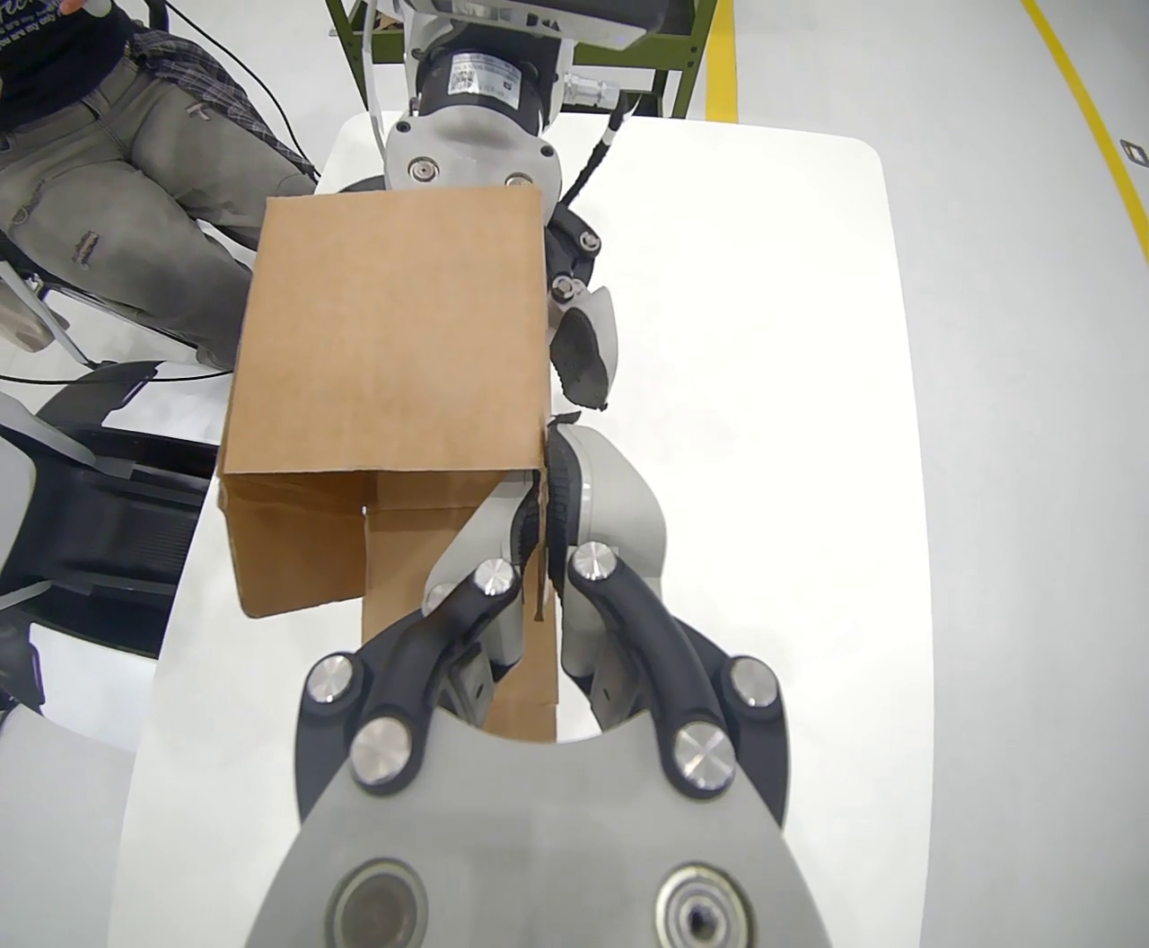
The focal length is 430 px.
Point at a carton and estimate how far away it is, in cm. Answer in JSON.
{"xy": [392, 386], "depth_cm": 10.5}
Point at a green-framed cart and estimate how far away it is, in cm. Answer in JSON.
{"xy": [671, 50], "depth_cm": 68.8}
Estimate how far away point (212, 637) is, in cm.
33.5
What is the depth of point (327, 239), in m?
0.116
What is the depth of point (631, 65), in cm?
71.7
